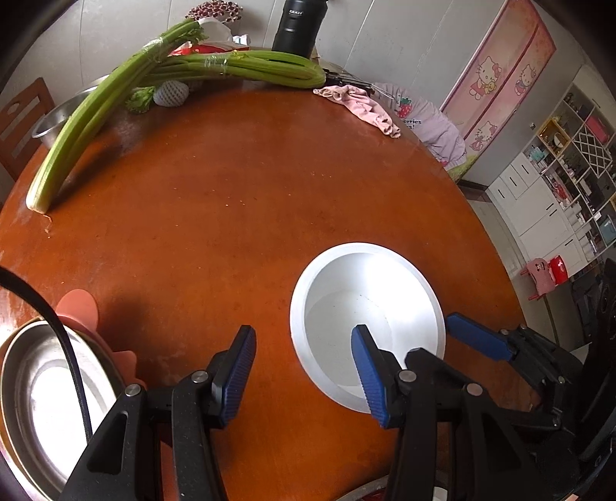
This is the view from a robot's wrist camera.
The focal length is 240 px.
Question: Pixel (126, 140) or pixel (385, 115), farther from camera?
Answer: pixel (385, 115)

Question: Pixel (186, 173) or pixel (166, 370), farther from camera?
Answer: pixel (186, 173)

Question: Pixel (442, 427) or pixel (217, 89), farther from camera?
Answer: pixel (217, 89)

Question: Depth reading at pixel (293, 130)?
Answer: 31 cm

